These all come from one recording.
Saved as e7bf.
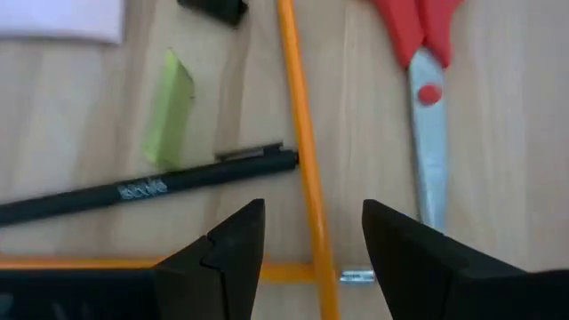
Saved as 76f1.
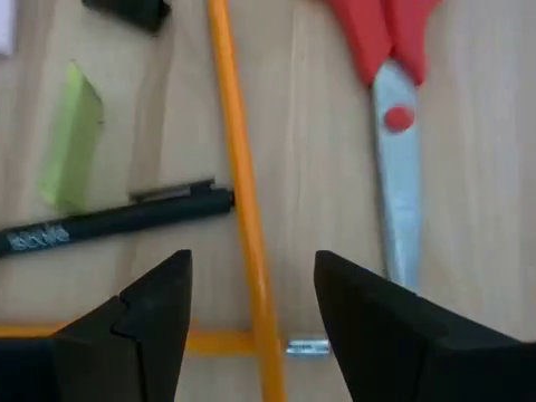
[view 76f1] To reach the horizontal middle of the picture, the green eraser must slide right.
